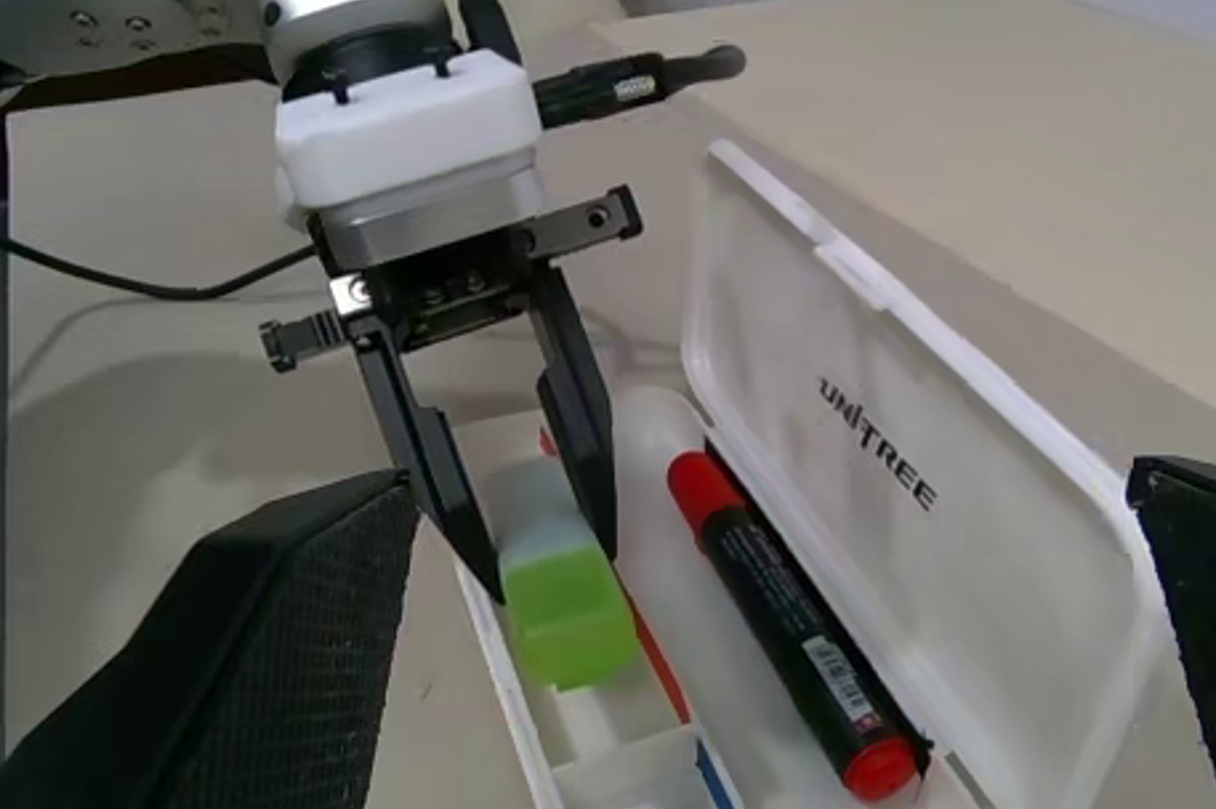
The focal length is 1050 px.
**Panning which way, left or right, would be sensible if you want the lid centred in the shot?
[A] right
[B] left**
[A]

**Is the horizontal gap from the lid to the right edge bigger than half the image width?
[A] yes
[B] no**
[B]

